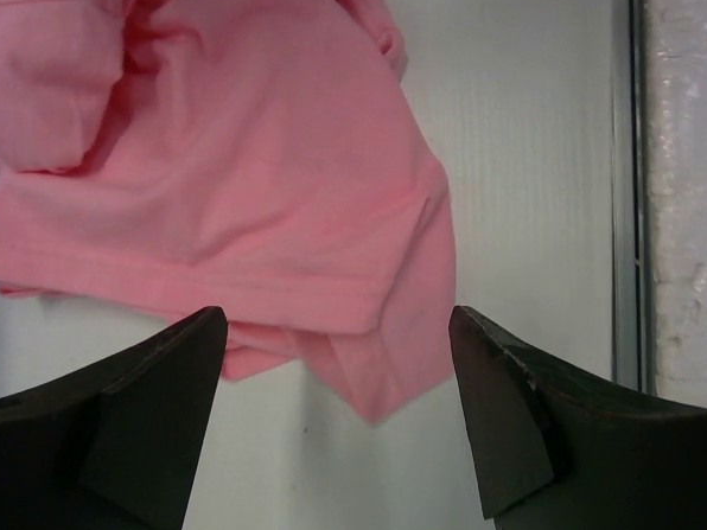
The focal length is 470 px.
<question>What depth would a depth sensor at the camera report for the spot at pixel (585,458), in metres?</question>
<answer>0.062 m</answer>
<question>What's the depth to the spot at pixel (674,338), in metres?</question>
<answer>0.222 m</answer>
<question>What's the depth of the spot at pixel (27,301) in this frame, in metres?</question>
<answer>0.260 m</answer>
